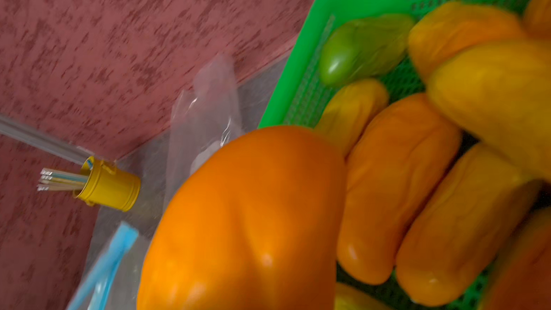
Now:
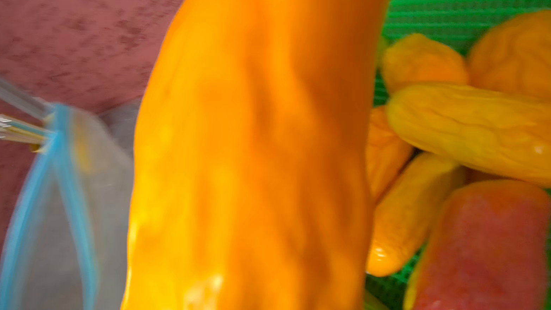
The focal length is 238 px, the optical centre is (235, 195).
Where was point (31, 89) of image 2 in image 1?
[73, 140]
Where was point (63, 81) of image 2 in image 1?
[96, 129]
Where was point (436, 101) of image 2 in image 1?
[479, 79]
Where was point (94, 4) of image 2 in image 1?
[110, 56]
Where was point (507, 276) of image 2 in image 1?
out of view
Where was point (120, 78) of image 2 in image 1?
[143, 116]
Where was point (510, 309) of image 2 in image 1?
out of view
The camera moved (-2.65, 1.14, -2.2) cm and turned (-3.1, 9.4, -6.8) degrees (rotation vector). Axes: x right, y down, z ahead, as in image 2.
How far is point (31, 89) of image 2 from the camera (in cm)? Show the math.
In image 1: (73, 140)
Lens distortion: small, but non-square pixels can throw off triangulation
Estimated depth ~ 65.8 cm
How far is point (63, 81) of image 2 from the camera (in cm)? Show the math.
In image 1: (96, 129)
Lens distortion: small, but non-square pixels can throw off triangulation
Estimated depth ~ 61.6 cm
